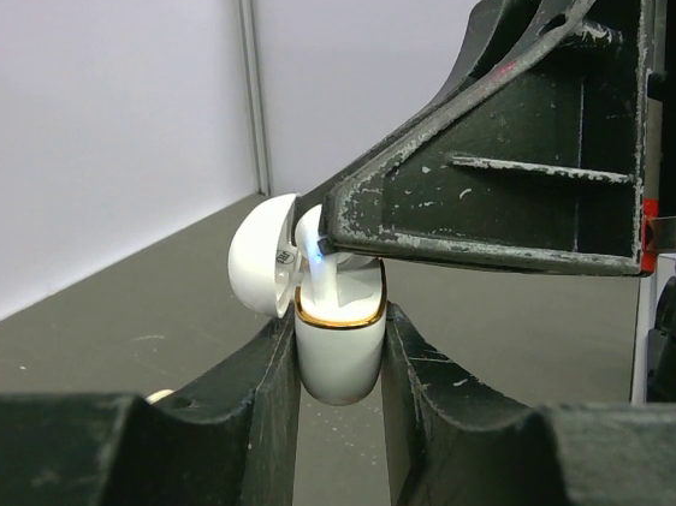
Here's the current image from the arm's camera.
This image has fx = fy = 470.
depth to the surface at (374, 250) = 10.9 centimeters
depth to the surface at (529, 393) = 47.2 centimeters
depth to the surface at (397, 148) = 11.1 centimeters
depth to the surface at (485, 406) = 7.3 centimeters
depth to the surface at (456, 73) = 16.5 centimeters
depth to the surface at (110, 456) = 3.4 centimeters
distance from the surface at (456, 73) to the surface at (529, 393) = 40.0 centimeters
